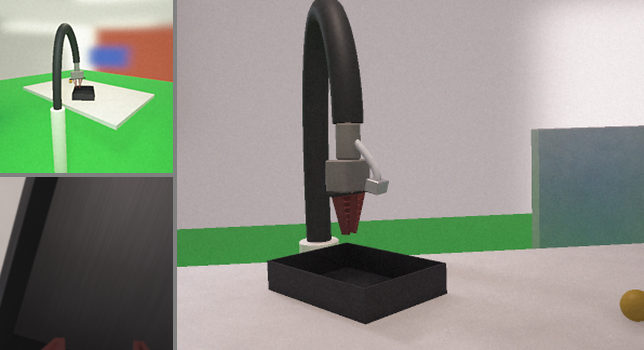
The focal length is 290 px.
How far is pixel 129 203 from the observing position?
0.508 ft

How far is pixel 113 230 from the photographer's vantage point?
0.16 meters

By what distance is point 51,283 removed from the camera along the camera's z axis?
176 mm

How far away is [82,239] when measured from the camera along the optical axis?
164 mm

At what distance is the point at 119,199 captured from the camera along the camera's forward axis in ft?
0.51
